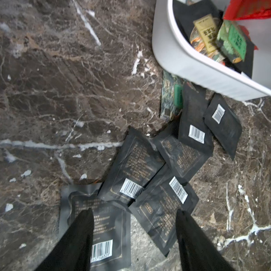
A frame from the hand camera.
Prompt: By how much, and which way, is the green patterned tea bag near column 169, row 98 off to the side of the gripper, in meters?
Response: right 0.046

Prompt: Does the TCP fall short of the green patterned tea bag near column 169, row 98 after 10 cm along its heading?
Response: Yes

